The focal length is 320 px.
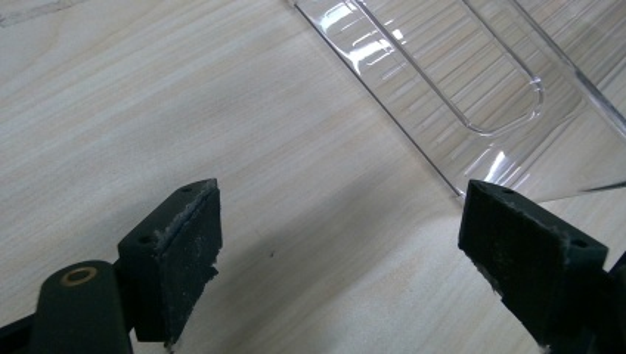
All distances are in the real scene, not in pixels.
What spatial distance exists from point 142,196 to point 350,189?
0.084m

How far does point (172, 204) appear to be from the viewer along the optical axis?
0.258 ft

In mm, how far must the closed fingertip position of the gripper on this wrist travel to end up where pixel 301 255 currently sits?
32

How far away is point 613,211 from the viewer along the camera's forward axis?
0.160m

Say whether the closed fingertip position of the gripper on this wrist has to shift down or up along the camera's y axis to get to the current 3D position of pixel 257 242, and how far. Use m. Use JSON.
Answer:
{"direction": "down", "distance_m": 0.019}

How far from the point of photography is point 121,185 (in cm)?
12.4

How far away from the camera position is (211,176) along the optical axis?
0.131 metres

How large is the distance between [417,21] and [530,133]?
0.276 ft

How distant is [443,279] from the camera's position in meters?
0.136

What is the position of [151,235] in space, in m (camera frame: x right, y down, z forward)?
(-0.034, 0.012, 0.066)

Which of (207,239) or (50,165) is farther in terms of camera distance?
(50,165)

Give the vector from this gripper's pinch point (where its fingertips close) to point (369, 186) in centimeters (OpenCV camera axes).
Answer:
(1.5, -0.3, 2.7)

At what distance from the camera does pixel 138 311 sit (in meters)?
0.066

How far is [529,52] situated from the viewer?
0.182 metres

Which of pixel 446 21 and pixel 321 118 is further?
pixel 446 21

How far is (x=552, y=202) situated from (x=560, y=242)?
0.371 ft

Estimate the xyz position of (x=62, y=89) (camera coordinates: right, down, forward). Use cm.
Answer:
(-10.1, -3.6, 12.8)

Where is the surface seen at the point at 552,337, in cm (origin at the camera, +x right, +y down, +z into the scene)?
(5.1, 3.4, 6.8)

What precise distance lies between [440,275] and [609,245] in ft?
0.297

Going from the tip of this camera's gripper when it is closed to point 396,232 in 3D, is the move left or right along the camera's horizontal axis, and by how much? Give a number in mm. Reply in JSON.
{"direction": "right", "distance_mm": 26}

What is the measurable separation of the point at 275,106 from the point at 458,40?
0.107 m

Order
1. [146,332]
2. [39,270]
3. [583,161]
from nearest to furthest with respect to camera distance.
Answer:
[146,332], [39,270], [583,161]

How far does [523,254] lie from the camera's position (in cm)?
7.4

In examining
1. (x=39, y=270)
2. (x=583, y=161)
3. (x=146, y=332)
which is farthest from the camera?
(x=583, y=161)

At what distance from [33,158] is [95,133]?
2.3 cm

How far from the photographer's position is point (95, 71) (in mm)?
132

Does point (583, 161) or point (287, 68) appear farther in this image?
point (583, 161)
